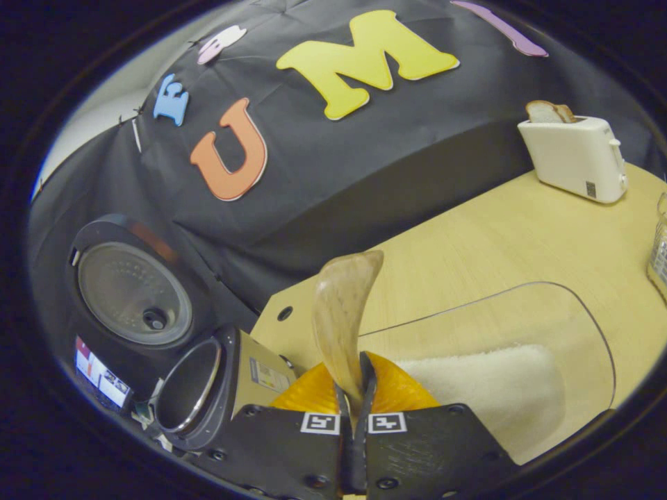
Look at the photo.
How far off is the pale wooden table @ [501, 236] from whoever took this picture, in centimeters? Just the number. 32.4
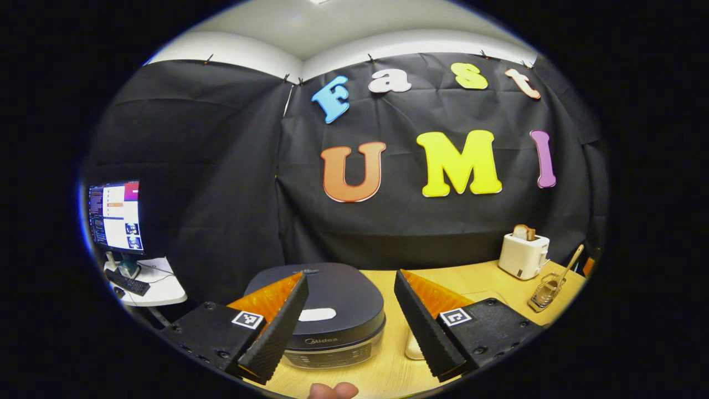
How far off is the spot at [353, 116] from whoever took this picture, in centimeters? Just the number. 81.3
